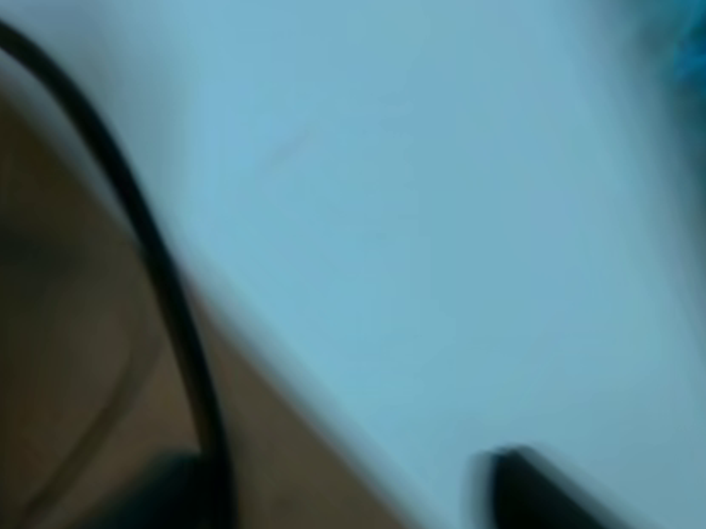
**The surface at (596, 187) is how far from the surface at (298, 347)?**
26.7 cm.

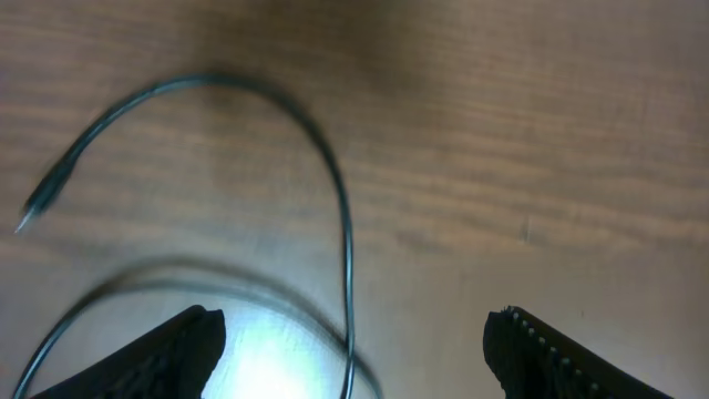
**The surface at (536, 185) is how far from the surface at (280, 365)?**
19.1 cm.

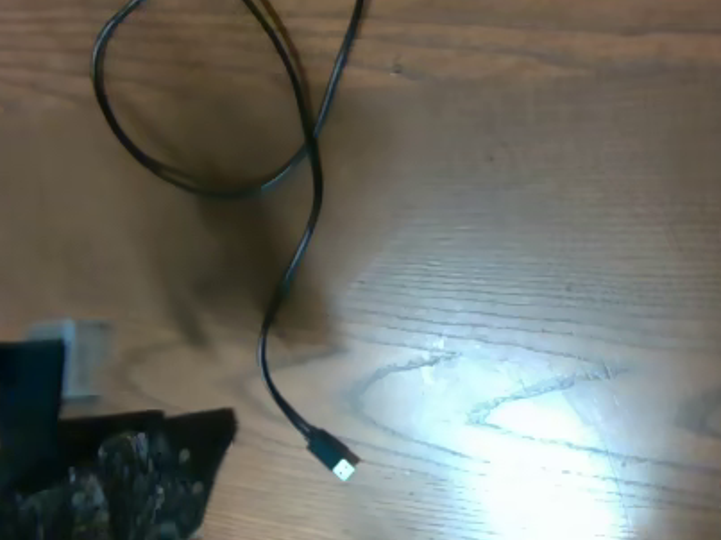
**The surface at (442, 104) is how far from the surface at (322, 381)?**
21.6 cm.

